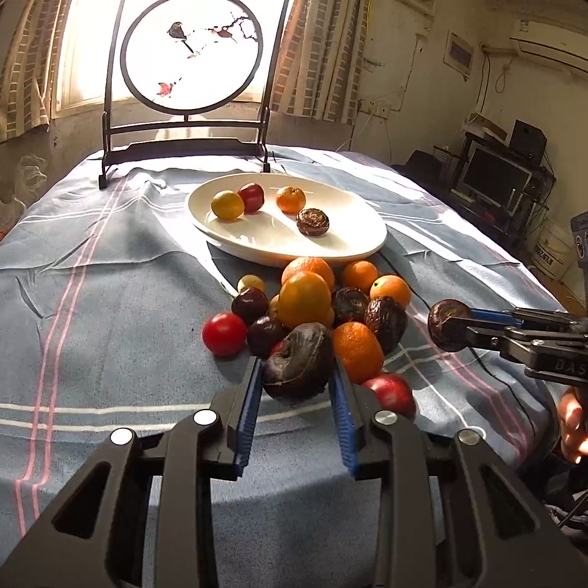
Input: Reading the photo as a north-up map, which of the monitor or the dark wrinkled passion fruit @ <297, 362> would you reach first when walking in from its northern edge?
Output: The monitor
Input: If my eyes are on the dark wrinkled passion fruit @ <297, 362> and I'm where the camera is, should I glance right or left to spot the monitor?
Output: Right
Input: Which word wrongly describes where the monitor is relative to the dark wrinkled passion fruit @ <297, 362>, left or right?
Output: Left
Input: With a dark bar growing down from the image's top, would the dark wrinkled passion fruit @ <297, 362> stay uncovered longer than the monitor?
Output: Yes
Input: If a grayscale depth render shows close things white and distant things black, which would be whiter, the dark wrinkled passion fruit @ <297, 362> or the monitor?
Output: The dark wrinkled passion fruit
